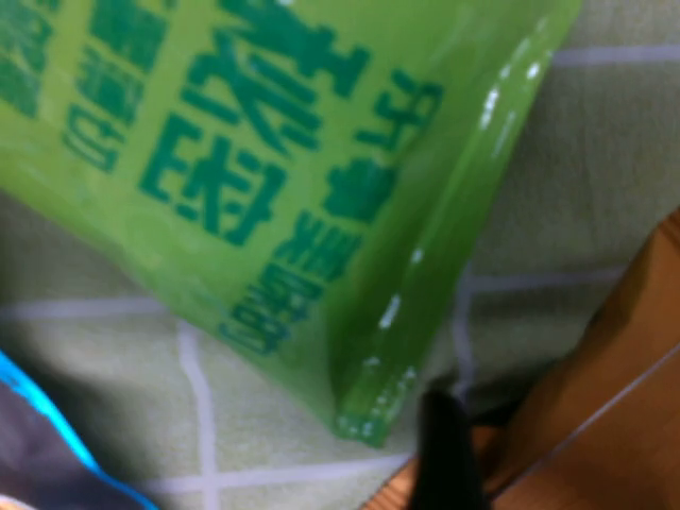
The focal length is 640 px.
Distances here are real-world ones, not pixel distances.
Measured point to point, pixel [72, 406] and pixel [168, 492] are 24 mm apart.
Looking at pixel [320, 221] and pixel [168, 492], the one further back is pixel [168, 492].
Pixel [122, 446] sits 122 mm from the camera.
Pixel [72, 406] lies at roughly 120 mm from the camera.
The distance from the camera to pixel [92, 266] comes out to 118 mm.
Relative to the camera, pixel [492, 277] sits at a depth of 122 mm.
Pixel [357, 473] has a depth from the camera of 126 mm.
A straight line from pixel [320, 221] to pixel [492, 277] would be 53 mm long.
